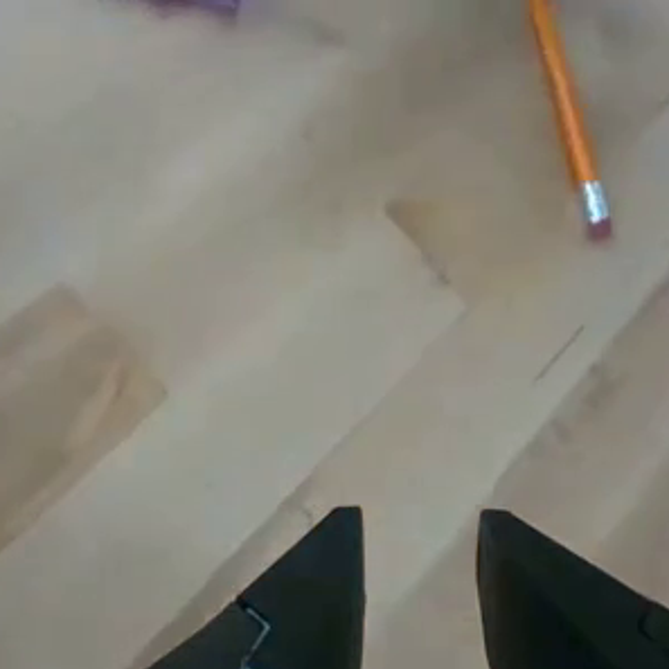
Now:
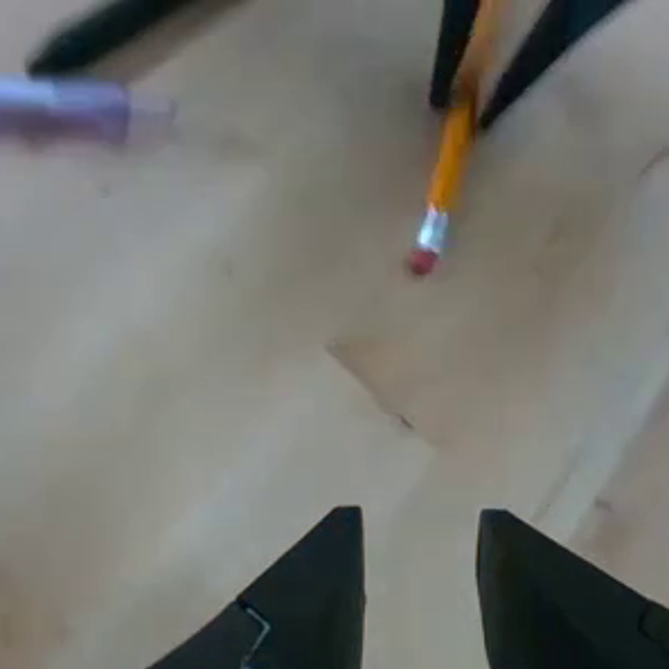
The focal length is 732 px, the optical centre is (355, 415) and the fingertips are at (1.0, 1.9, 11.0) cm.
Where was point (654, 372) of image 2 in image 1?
[649, 274]
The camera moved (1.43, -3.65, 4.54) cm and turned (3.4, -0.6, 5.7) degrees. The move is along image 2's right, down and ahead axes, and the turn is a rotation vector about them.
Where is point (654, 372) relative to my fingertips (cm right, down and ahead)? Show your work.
Match in image 1: (649, 274)
Lens distortion: small
With the camera's turn undone = (649, 274) rotated by (-3.4, 0.6, -5.7) degrees = (641, 289)
Shift in y = 289 − 372 = -83 px
Pixels from centre = 289 − 415 = -126 px
Depth = (focal length × move down − pixels from centre × move ahead) ÷ shift = (732 × (-3.65) − (-126) × 4.54) ÷ (-83) = (-2671.8 − (-572.04)) ÷ (-83) = -2099.76 ÷ (-83) = 25.3 cm
Right of the camera = (x − centre x) × depth ÷ focal length = (654 − 355) × 25.3 ÷ 732 = 10.3 cm
Down from the camera = (y − centre y) × depth ÷ focal length = (372 − 415) × 25.3 ÷ 732 = -1.5 cm
Offset = (right, down, depth) − fingertips = (10.3, -1.5, 25.3) − (1.0, 1.9, 11.0) = (9.3, -3.4, 14.3) cm
Between the fingers? no
